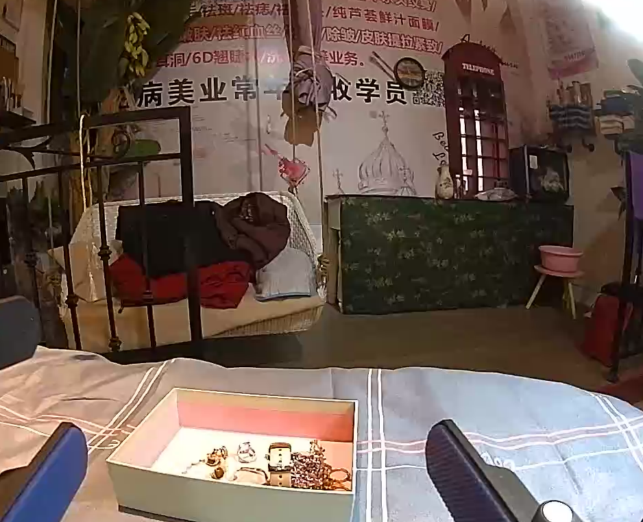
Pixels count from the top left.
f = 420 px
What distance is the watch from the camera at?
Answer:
0.37 m.
